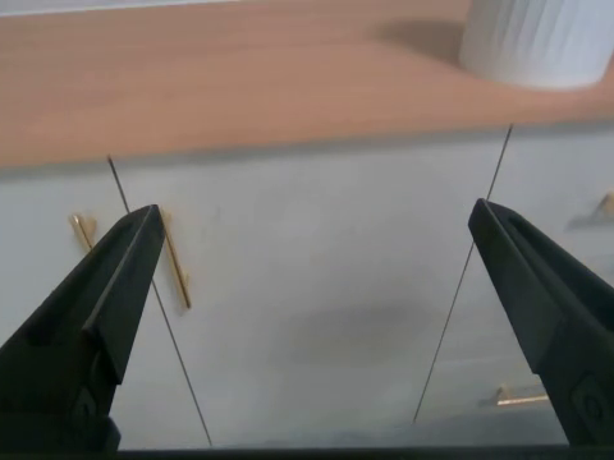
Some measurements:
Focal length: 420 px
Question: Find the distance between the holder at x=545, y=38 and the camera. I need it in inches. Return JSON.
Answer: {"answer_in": 14.9}

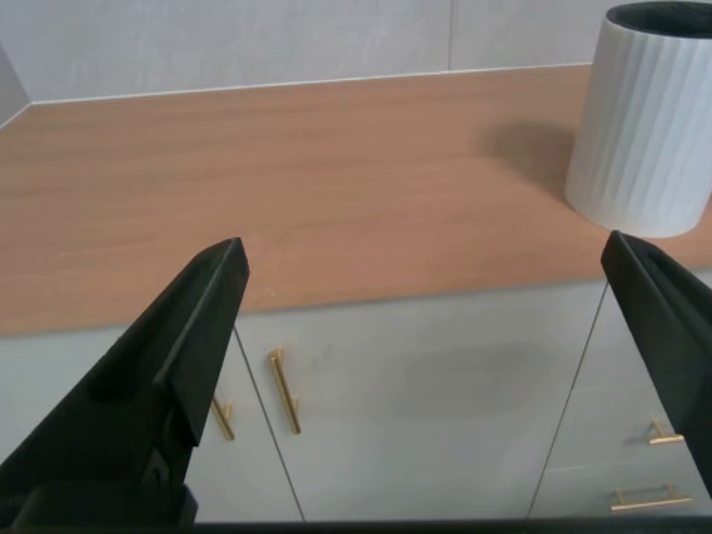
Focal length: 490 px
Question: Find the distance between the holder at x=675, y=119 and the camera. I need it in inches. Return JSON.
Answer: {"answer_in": 15.0}

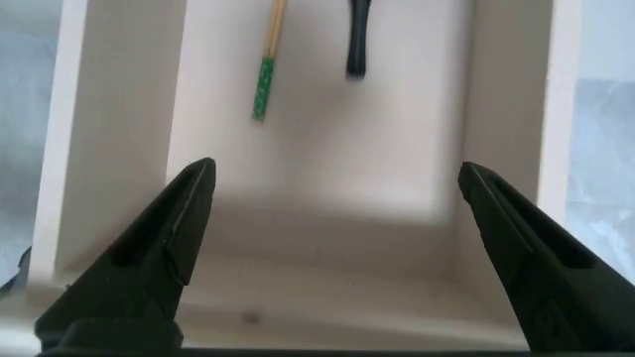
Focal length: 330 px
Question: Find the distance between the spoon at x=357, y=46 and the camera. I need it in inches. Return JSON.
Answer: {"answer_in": 14.1}

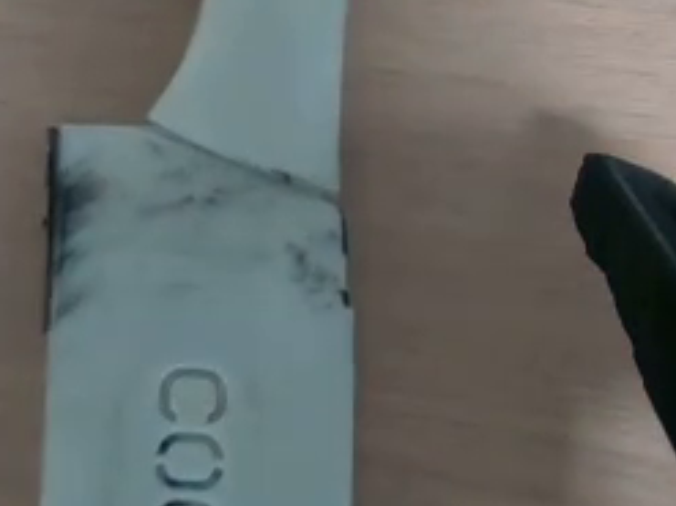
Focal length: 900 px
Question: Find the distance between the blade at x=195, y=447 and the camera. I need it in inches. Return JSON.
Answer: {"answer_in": 4.6}

